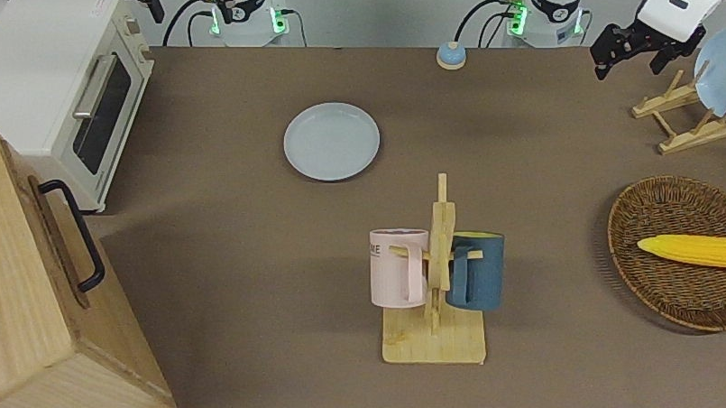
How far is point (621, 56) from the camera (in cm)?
78.7
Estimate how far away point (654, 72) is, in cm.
85.5
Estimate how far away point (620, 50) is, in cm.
79.1
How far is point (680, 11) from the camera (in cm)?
65.2
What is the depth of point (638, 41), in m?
0.767
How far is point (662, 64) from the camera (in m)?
0.833
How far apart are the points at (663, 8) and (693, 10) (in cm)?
3.4
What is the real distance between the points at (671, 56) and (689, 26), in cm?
17.6
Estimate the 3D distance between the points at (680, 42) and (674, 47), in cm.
1.2
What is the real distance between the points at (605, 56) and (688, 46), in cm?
12.9
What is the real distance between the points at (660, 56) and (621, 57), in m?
0.092
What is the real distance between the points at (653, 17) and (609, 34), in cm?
10.6
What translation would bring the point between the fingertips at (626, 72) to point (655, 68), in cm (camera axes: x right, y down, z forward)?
4.3, -0.6, -0.4
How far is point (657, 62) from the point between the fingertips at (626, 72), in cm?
4.7
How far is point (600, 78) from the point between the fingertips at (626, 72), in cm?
5.1
